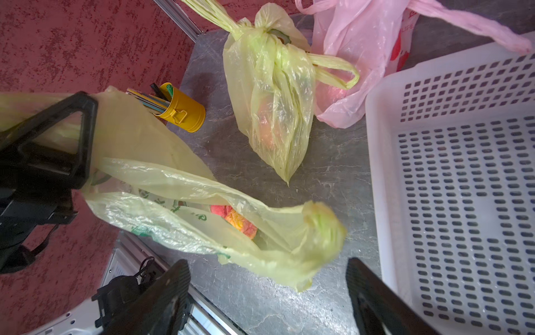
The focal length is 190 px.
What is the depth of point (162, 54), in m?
0.667
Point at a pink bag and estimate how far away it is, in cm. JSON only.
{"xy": [357, 27], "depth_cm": 25.2}
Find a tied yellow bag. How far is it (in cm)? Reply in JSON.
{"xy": [272, 71], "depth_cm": 27.6}
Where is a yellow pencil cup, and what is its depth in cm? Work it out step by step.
Position in the image: (184, 113)
Edge pixels: (170, 121), (187, 96)
Size in the image = √((187 - 170)² + (121 - 96)²) = 30 px
True size ≈ 8.5 cm
Depth = focal length · true size / size in the image = 190 · 8.5 / 30 = 53.8 cm
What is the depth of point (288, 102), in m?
0.299
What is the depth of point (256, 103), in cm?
31.7
